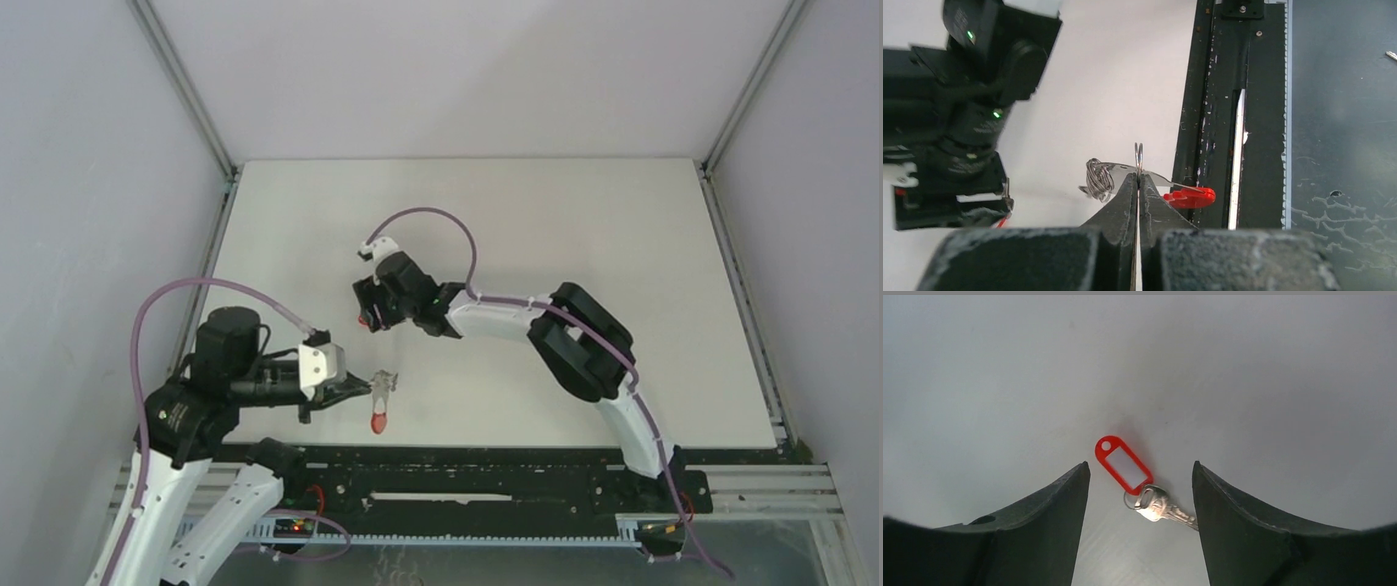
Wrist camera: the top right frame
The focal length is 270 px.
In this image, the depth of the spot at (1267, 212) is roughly 14 inches.
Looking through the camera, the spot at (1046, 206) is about 16 inches away.
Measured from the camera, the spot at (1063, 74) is 18 inches away.
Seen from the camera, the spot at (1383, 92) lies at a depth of 16 inches.
